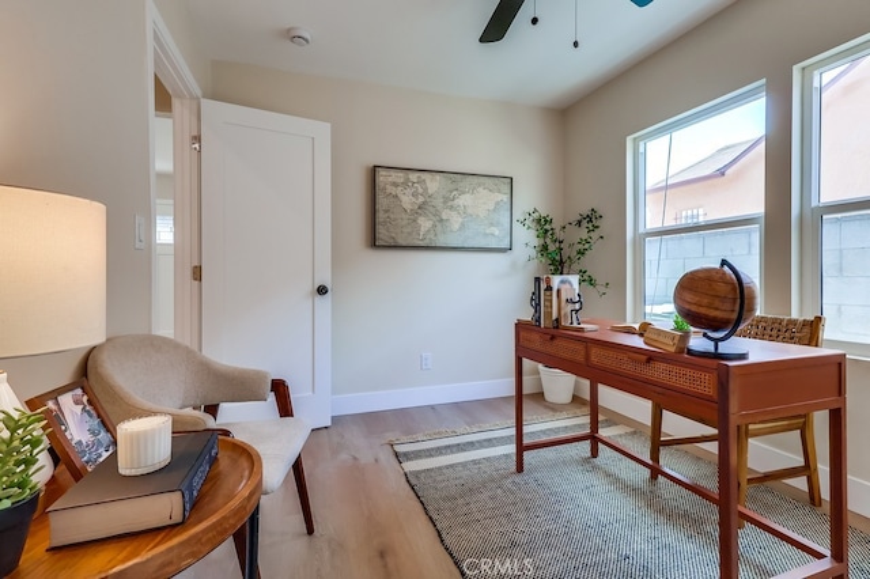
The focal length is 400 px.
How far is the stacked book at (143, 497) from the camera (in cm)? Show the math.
Edge pixels: (49, 507), (207, 474)
Physical size ≈ 26.5 cm
Size in the image = sqrt((207 - 49)^2 + (507 - 474)^2) = 161 px
Distance from the camera = focal length * physical size / size in the image = 400 * 26.5 / 161 = 65.8 cm
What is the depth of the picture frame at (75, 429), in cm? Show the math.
Edge pixels: (52, 389), (92, 469)
Physical size ≈ 21.6 cm
Size in the image = sqrt((92 - 52)^2 + (469 - 389)^2) = 89 px
Distance from the camera = focal length * physical size / size in the image = 400 * 21.6 / 89 = 97.1 cm
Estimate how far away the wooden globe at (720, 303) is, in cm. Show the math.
Edge pixels: (673, 299), (758, 299)
Physical size ≈ 23.7 cm
Size in the image = 758 - 673 = 85 px
Distance from the camera = focal length * physical size / size in the image = 400 * 23.7 / 85 = 111.5 cm
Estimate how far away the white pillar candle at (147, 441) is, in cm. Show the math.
Edge pixels: (144, 416), (144, 474)
Physical size ≈ 10.6 cm
Size in the image = 474 - 416 = 58 px
Distance from the camera = focal length * physical size / size in the image = 400 * 10.6 / 58 = 73.1 cm
